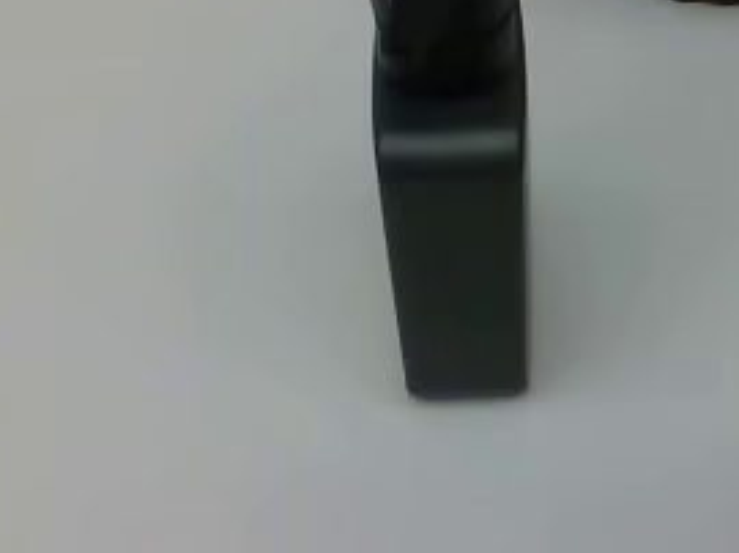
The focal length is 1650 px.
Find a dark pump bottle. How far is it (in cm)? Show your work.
Position in the image: (447, 75)
Opposite edges: (377, 152), (527, 145)
Size in the image = √((527 − 377)² + (152 − 145)²) = 150 px
Actual size ≈ 3.2 cm
Distance from the camera = focal length × actual size / size in the image = 1650 × 3.2 / 150 = 35.2 cm
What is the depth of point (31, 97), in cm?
51.2
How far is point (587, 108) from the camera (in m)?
0.51
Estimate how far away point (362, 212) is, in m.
0.48
